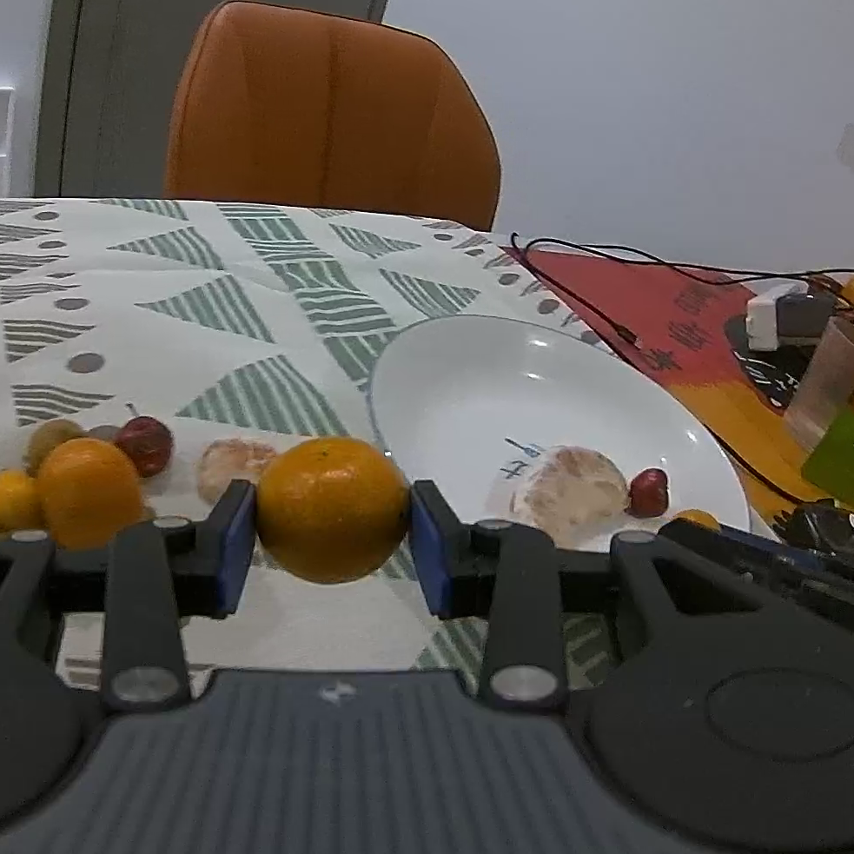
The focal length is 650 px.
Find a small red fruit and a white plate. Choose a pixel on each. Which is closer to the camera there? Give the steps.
Small red fruit: pixel (142, 438), depth: about 25.5 cm
White plate: pixel (470, 399), depth: about 34.8 cm
Depths: 25.5 < 34.8
Closer: small red fruit
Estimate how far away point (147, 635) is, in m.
0.068
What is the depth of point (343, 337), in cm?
38.3
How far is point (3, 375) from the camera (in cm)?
27.8
